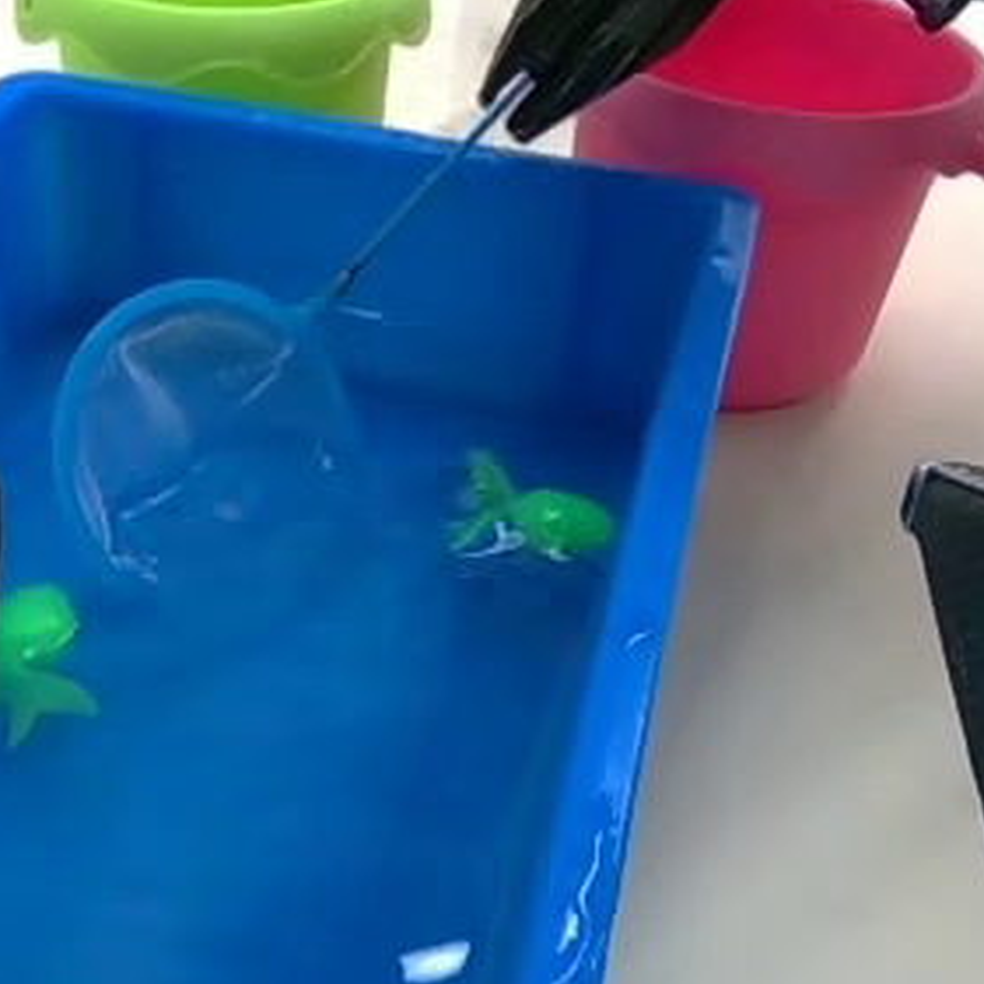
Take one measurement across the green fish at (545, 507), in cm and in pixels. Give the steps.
Actual size ≈ 3.0 cm
Edge pixels: (477, 502), (606, 512)
Apparent size = sqrt((606 - 477)^2 + (512 - 502)^2) = 129 px
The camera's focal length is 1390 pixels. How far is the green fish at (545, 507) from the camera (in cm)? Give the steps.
Distance from the camera = focal length * actual size / apparent size = 1390 * 3.0 / 129 = 32.3 cm
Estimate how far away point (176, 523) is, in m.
0.319
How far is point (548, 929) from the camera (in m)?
0.171
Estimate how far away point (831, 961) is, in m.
0.248
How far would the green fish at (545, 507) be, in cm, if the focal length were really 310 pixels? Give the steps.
Distance from the camera = focal length * actual size / apparent size = 310 * 3.0 / 129 = 7.2 cm
